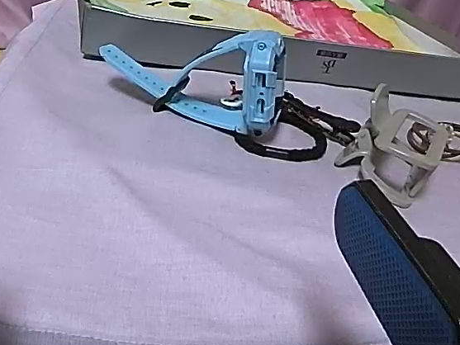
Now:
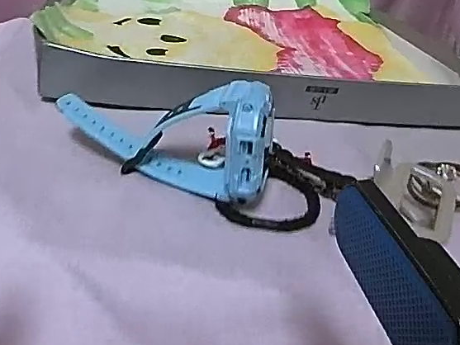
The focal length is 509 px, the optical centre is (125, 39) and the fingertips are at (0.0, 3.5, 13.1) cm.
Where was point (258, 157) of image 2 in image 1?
[271, 89]
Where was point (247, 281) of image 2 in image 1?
[259, 190]
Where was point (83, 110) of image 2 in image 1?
[121, 57]
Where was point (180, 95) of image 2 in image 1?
[206, 45]
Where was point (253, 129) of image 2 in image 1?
[266, 64]
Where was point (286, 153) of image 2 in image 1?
[297, 102]
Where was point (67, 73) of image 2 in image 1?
[106, 33]
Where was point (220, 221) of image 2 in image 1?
[237, 149]
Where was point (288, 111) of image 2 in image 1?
[301, 72]
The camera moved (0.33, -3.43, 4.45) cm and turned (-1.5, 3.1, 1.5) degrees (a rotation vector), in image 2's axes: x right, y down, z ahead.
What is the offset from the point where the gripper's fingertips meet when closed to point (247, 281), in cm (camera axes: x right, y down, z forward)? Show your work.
In image 1: (259, 190)
Lens distortion: too large to triangulate
Depth by eye ≈ 18.7 cm
Right of the camera ≈ 5.0 cm
Down from the camera ≈ 9.9 cm
From the fingertips = (right, down, depth) - fingertips = (5.0, 9.9, 18.7) - (0.0, 3.5, 13.1) = (5.0, 6.4, 5.6) cm
Would closing now pinch that exact spot? no
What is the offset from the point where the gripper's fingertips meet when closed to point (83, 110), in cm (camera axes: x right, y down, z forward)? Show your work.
In image 1: (121, 57)
Lens distortion: small
Without the rotation = (121, 57) rotated by (1.5, -3.1, -1.5) degrees = (94, 44)
Parallax in y = 44 - 110 = -66 px
Pixels from centre = 44 - 39 = 5 px
Depth = (focal length · move down - pixels from centre · move ahead) / parallax = (509 · (-3.43) - 5 · 4.45) / (-66) = (-1745.87 - 22.25) / (-66) = -1768.12 / (-66) = 26.8 cm
Right of the camera = (x - centre x) · depth / focal length = (83 - 125) · 26.8 / 509 = -2.2 cm
Down from the camera = (y - centre y) · depth / focal length = (110 - 39) · 26.8 / 509 = 3.7 cm
From the fingertips = (right, down, depth) - fingertips = (-2.2, 3.7, 26.8) - (0.0, 3.5, 13.1) = (-2.2, 0.2, 13.7) cm
Would closing now pinch that exact spot? no
